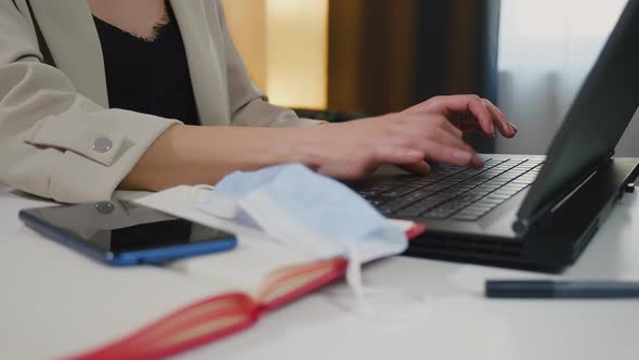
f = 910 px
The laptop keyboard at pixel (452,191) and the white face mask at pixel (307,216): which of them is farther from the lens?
the laptop keyboard

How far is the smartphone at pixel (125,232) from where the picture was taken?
about 57.8 centimeters

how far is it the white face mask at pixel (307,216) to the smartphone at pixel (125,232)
about 11.9 centimeters

